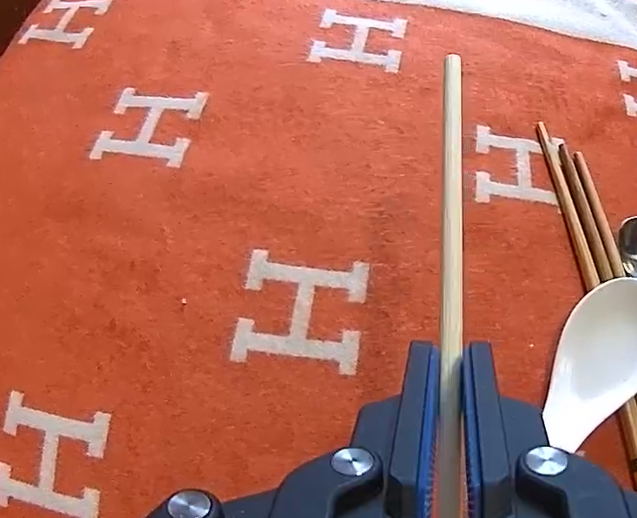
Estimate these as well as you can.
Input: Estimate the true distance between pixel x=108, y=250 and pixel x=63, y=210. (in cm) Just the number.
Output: 3.1
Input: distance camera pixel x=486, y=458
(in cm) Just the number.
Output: 7.8
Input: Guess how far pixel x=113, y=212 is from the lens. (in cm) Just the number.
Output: 21.6
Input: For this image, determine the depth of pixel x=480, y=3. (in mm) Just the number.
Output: 281
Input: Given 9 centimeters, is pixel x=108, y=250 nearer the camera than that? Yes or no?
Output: no
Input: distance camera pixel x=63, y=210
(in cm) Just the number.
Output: 21.6
